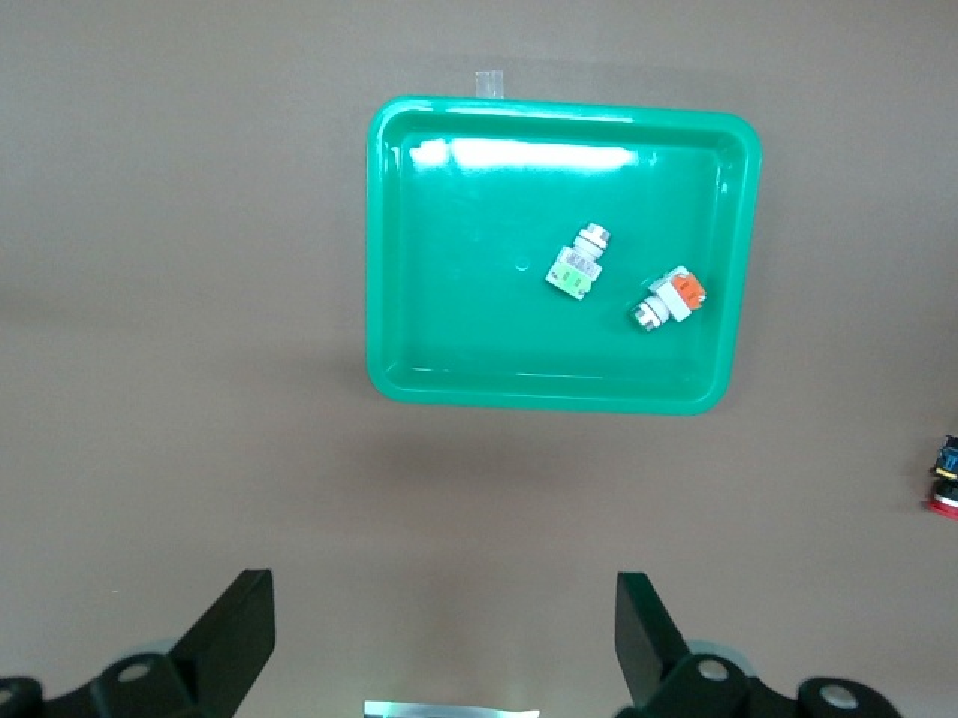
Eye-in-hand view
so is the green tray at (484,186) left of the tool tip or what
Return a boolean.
false

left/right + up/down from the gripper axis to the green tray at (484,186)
1.0 cm to the right and 18.9 cm up.

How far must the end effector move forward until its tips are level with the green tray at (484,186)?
Approx. 36.5 cm.

